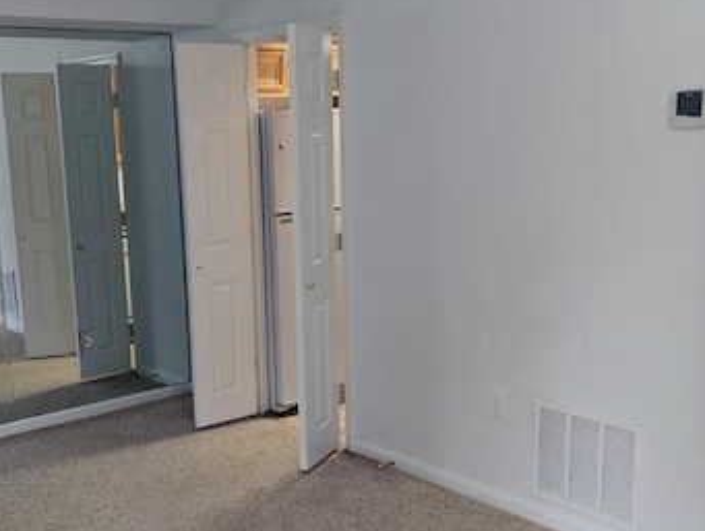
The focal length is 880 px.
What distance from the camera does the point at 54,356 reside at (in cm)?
490

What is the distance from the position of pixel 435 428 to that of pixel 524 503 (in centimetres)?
53

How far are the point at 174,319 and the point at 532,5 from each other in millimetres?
2938

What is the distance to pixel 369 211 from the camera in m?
4.16

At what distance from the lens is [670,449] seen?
3.17 metres

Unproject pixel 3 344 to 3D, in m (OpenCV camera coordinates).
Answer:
(-1.90, 0.42, 4.63)

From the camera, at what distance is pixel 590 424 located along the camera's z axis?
3.41m

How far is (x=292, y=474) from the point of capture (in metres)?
4.12

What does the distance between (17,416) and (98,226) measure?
1.20m

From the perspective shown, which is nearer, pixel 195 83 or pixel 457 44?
pixel 457 44

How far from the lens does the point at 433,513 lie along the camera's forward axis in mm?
3680

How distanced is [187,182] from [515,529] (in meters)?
2.36

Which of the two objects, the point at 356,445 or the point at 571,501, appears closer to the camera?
the point at 571,501

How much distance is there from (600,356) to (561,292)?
0.28m

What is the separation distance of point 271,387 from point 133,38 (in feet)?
7.17

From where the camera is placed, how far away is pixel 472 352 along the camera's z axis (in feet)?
12.5

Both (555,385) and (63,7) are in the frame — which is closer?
(555,385)

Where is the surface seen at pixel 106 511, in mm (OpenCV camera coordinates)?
(-1059, 1061, 3680)

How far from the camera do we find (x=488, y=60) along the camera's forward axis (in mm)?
3603

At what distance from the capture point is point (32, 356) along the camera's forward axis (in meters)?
4.79

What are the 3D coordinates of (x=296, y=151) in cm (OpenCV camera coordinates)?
(-25, -50, 397)
